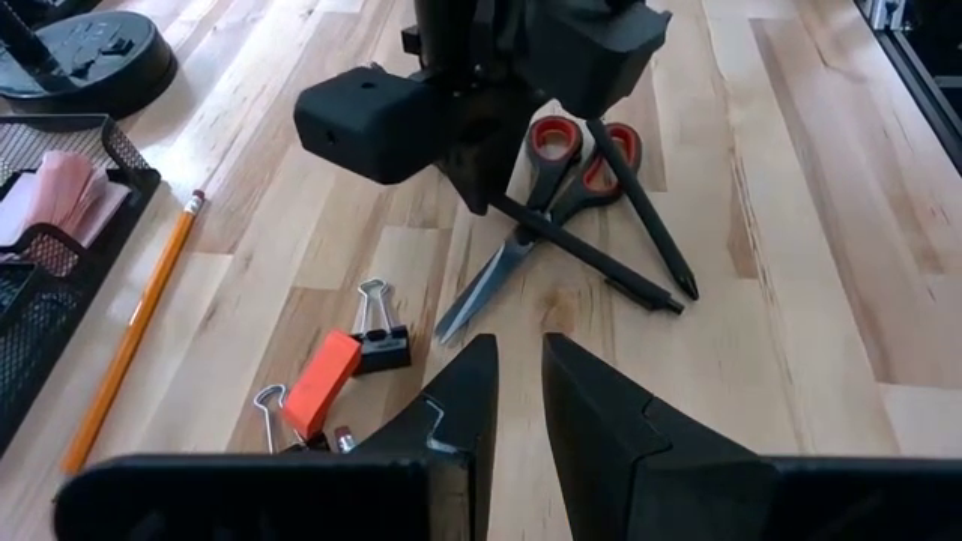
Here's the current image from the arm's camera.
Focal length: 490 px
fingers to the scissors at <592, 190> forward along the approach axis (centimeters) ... 21.0
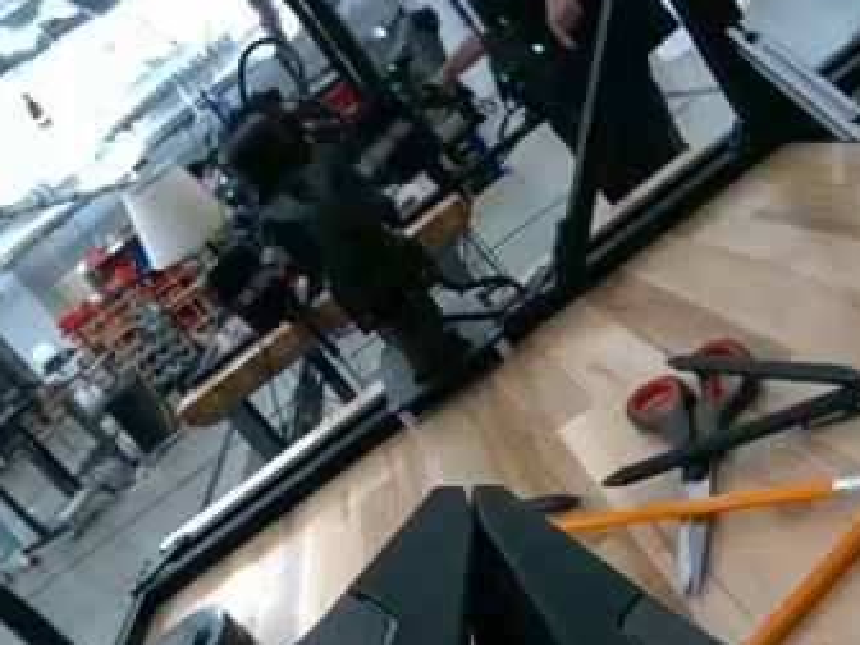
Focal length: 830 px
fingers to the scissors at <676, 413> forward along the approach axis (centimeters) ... 34.3
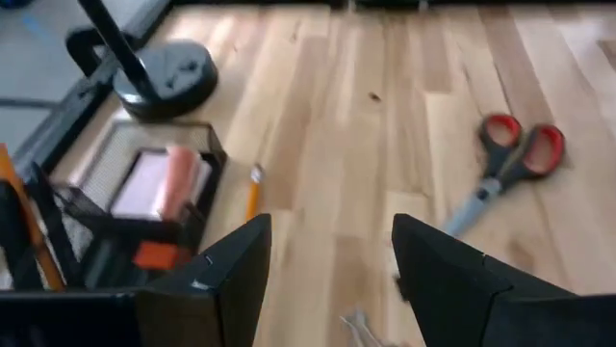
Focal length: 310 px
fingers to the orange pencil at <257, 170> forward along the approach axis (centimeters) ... 20.8
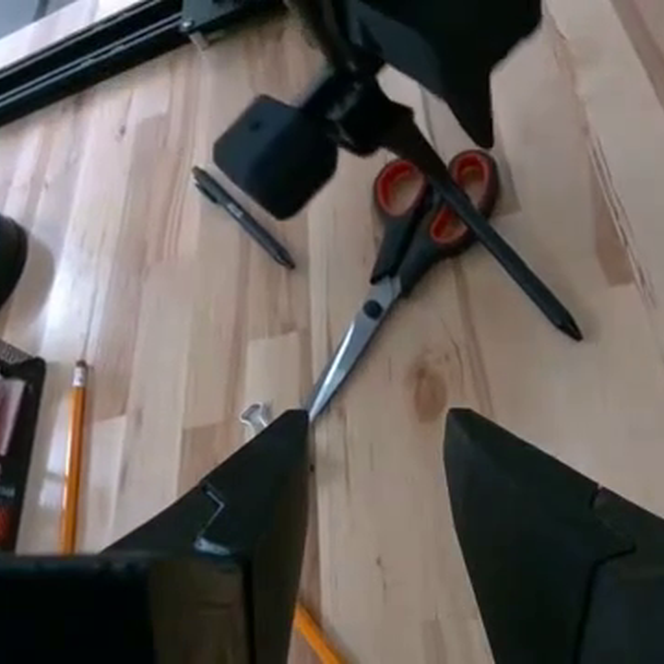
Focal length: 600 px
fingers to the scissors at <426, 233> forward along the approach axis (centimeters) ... 25.6
